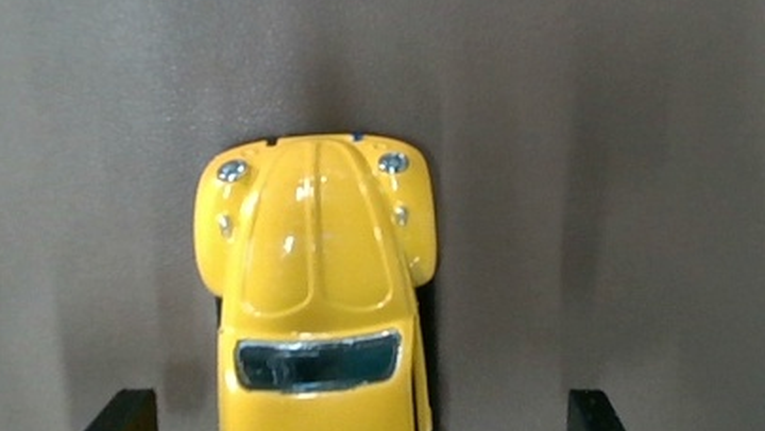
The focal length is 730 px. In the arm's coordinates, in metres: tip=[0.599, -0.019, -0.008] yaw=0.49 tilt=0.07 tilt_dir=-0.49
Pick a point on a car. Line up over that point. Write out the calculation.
Car: at (320, 348)
Going straight down, the gripper lands at: (364, 406)
Gap right in the image ~ -0.007 m
Gap up in the image ~ 0.027 m
Image right, in the arm's axes = (cos(yaw), sin(yaw)) = (cos(0.49), sin(0.49)) = (0.882, 0.471)
Image up, in the arm's axes = (-sin(yaw), cos(yaw)) = (-0.471, 0.882)
Move = gap right * image right + gap up * image up = -0.007 * (0.882, 0.471) + 0.027 * (-0.471, 0.882) = (-0.019, 0.021) m
Target = tip + move = (0.599, -0.019) + (-0.019, 0.021) = (0.580, 0.002) m
Distance to move = sqrt((-0.019)**2 + 0.021**2) = 0.028 m
Lined up before the move (within 0.02 m)? 0.028 >= 0.02, so no
